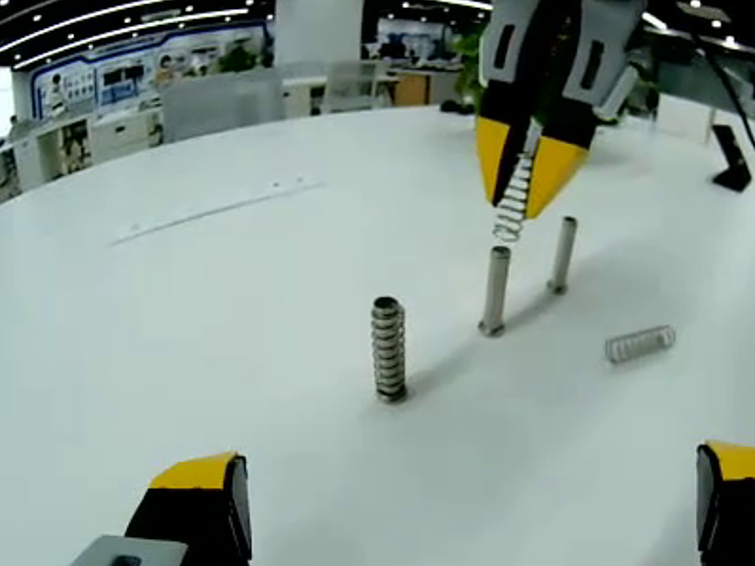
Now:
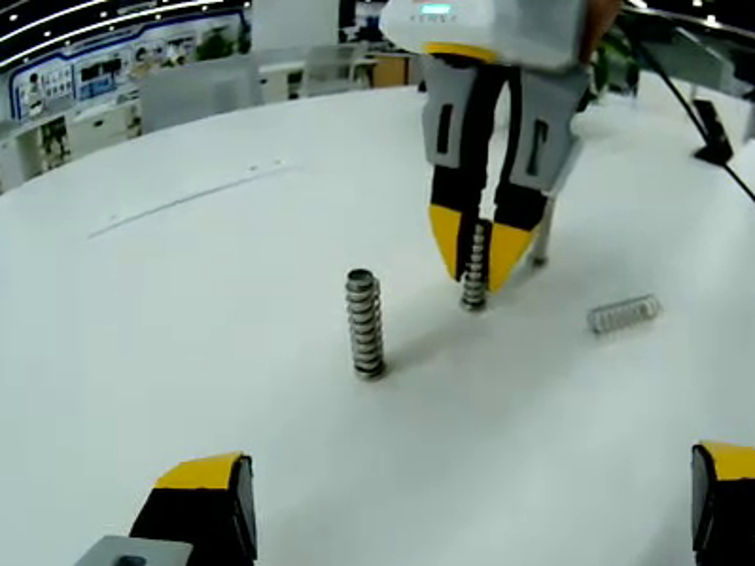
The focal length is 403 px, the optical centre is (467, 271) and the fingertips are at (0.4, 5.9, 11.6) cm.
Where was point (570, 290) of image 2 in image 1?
[588, 319]
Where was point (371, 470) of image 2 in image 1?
[386, 490]
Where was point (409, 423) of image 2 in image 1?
[424, 445]
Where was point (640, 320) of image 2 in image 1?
[656, 349]
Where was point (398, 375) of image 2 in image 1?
[417, 400]
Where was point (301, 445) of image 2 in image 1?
[315, 464]
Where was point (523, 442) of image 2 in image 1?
[536, 466]
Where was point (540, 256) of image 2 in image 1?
[559, 284]
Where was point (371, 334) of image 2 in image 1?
[394, 359]
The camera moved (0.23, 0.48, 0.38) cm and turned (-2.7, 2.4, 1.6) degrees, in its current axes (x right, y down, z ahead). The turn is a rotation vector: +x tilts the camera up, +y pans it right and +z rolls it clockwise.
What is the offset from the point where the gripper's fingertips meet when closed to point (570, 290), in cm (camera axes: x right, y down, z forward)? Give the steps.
In image 1: (588, 319)
Lens distortion: small
Without the rotation = (588, 319) rotated by (2.7, -2.4, -1.6) degrees = (570, 296)
Disparity in y = 296 - 290 = 6 px, too small to triangulate
Depth ≈ 28.1 cm
Right of the camera ≈ 7.4 cm
Down from the camera ≈ 1.4 cm
From the fingertips = (right, down, depth) - fingertips = (7.4, 1.4, 28.1) - (0.4, 5.9, 11.6) = (7.0, -4.5, 16.5) cm
If I closed now, would that point be between the fingertips? no
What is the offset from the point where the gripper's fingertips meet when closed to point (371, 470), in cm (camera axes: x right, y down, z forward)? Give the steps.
In image 1: (386, 490)
Lens distortion: too large to triangulate
Depth ≈ 15.3 cm
Right of the camera ≈ -4.1 cm
Down from the camera ≈ 8.5 cm
From the fingertips = (right, down, depth) - fingertips = (-4.1, 8.5, 15.3) - (0.4, 5.9, 11.6) = (-4.5, 2.6, 3.7) cm
If I closed now, would that point be between the fingertips? no
